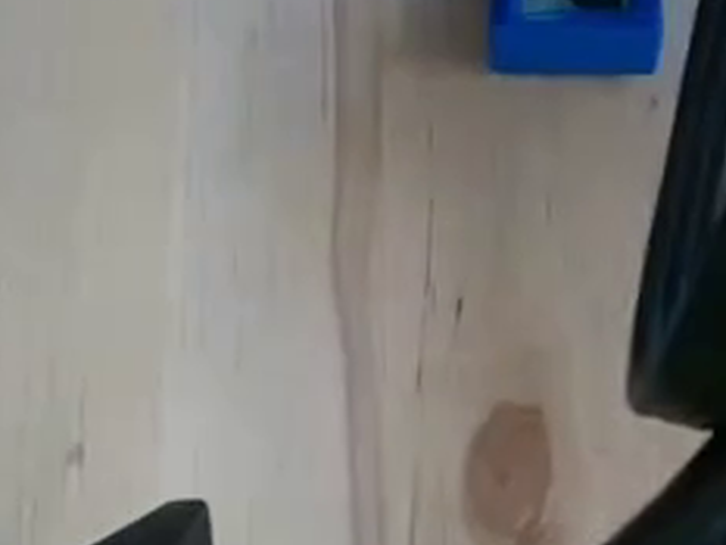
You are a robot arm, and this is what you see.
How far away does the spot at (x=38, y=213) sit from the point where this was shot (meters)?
0.217 meters
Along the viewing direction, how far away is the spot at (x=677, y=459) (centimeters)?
18.6 centimeters
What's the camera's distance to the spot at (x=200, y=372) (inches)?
7.9 inches
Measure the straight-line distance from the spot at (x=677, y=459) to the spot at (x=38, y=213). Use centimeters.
13.9 centimeters
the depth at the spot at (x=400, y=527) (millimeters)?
187 millimeters
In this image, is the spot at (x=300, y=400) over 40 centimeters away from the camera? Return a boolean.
false
